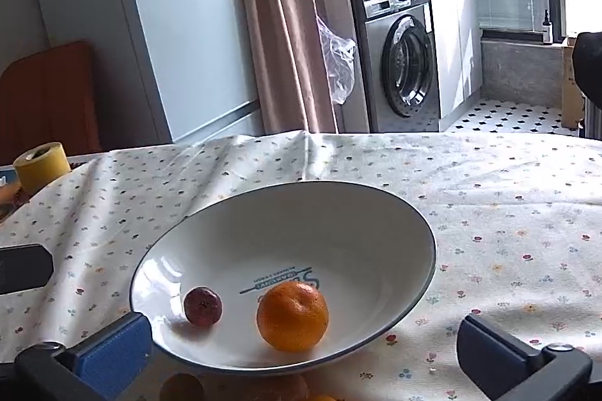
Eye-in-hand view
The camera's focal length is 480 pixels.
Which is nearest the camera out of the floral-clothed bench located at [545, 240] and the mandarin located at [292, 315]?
The mandarin.
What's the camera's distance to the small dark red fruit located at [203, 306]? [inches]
About 12 in.
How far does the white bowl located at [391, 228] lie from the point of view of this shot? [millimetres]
About 345 mm.
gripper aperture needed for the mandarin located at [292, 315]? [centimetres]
About 4 cm.
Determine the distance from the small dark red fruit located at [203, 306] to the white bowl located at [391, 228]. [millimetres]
About 146 mm.
